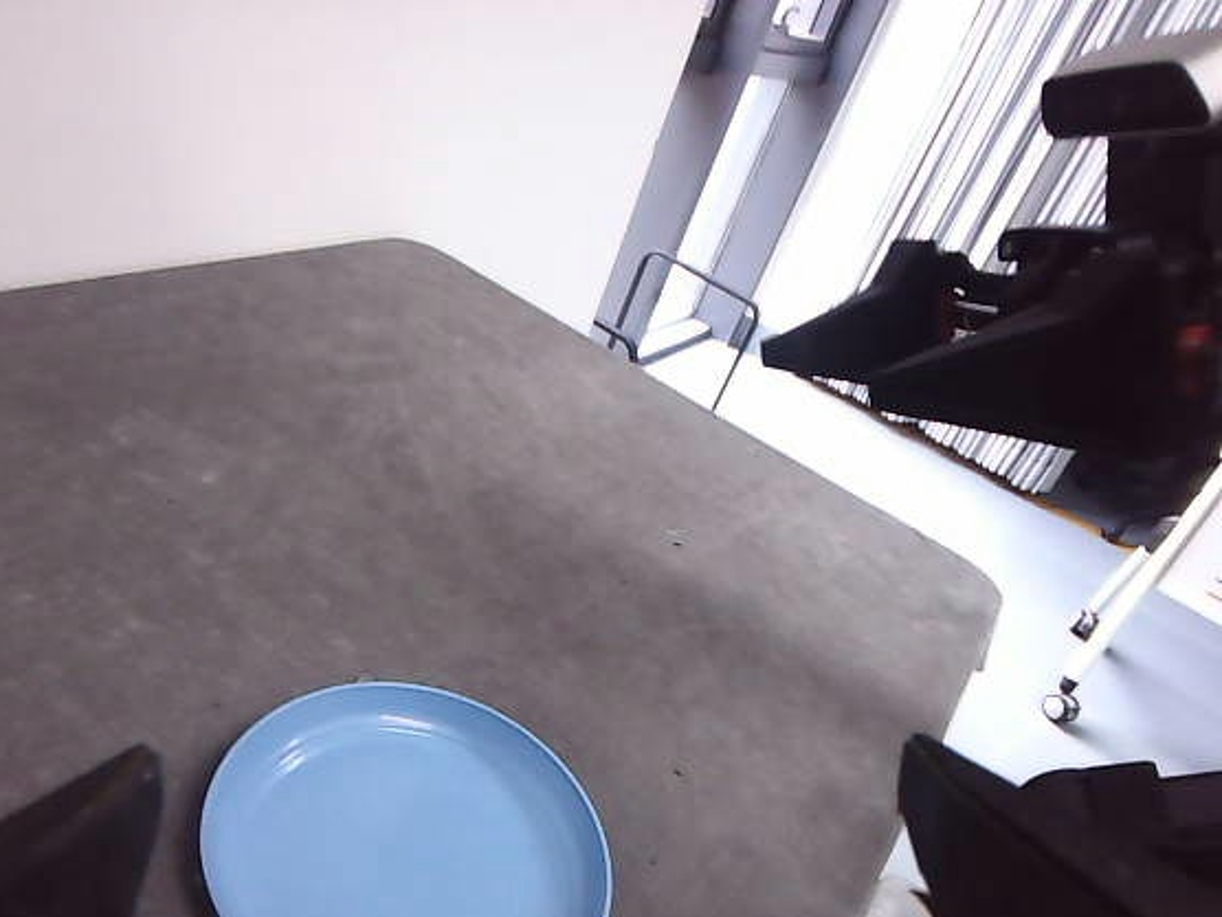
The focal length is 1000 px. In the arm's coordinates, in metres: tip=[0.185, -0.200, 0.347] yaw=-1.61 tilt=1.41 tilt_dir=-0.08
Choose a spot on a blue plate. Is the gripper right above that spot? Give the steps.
Blue plate: at (405, 854)
Going straight down, the gripper lands: below the image
Gap right in the image ≈ 0.011 m
Gap up in the image ≈ 0.255 m
Image right, in the arm's axes = (cos(yaw), sin(yaw)) = (cos(-1.61), sin(-1.61)) = (-0.039, -0.999)
Image up, in the arm's axes = (-sin(yaw), cos(yaw)) = (0.999, -0.039)
Move = gap right × image right + gap up × image up = 0.011 × (-0.039, -0.999) + 0.255 × (0.999, -0.039) = (0.254, -0.021) m
Goal = tip + move = (0.185, -0.200) + (0.254, -0.021) = (0.439, -0.221) m
Length of the move = √(0.254² + (-0.021)²) = 0.255 m
Lined up (within 0.02 m)? 0.255 ≥ 0.02, so no
